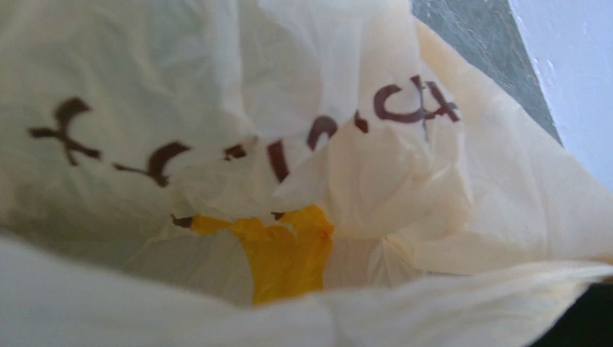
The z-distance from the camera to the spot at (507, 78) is 297mm.
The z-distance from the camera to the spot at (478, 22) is 269mm.
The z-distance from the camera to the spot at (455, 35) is 255mm.
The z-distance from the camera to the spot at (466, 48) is 263mm.
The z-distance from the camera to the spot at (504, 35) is 290mm.
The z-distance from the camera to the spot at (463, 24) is 259mm.
